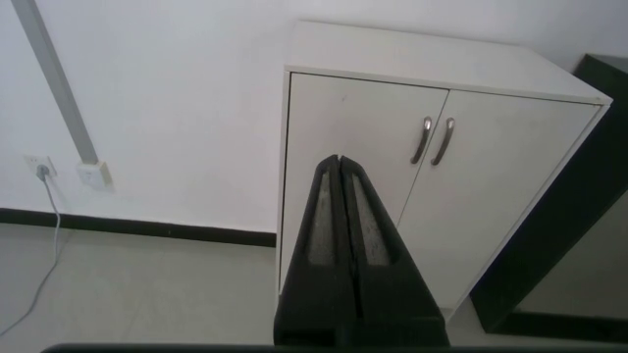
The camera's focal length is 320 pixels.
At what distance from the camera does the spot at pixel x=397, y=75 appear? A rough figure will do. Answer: 53 centimetres
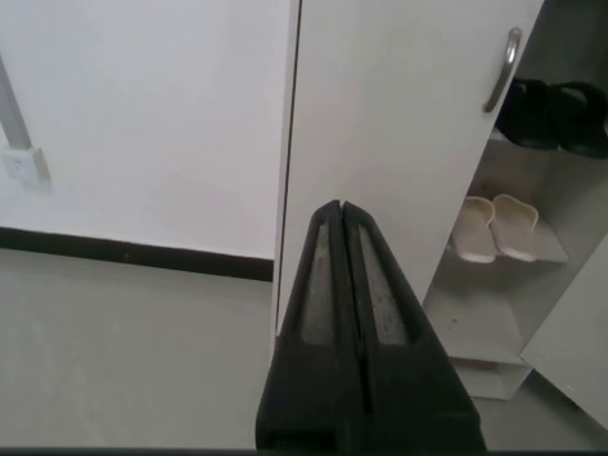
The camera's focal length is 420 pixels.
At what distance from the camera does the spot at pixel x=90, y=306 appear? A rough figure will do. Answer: 107 centimetres
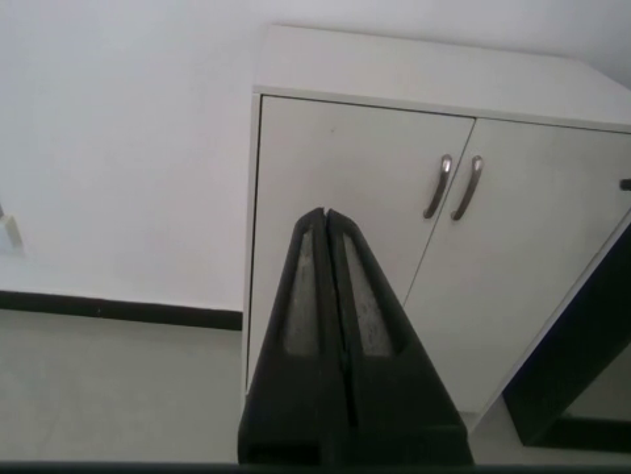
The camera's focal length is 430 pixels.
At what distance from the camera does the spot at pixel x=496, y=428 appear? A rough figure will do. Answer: 115 centimetres
